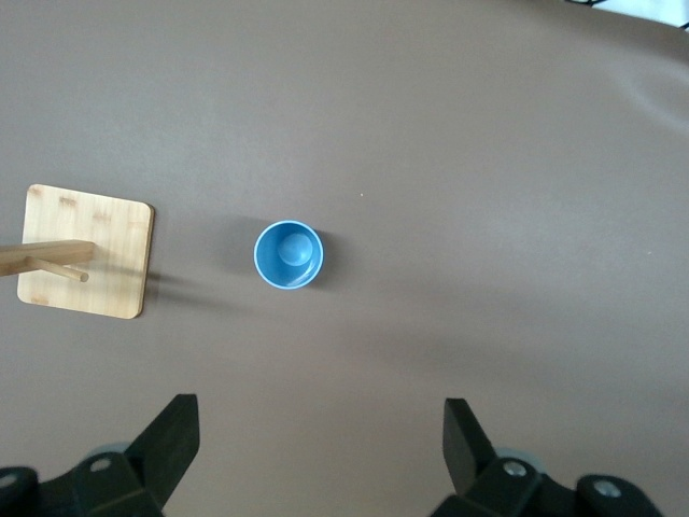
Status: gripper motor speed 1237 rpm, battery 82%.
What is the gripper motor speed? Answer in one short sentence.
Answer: The gripper motor speed is 1237 rpm.
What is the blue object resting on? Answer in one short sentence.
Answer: The blue cup is on a plain grey surface.
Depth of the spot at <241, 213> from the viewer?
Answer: 0.572 meters
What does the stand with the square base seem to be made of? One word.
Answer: Wood
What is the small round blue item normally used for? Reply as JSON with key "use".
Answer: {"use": "holding drinks"}
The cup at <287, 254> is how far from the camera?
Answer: 0.580 meters
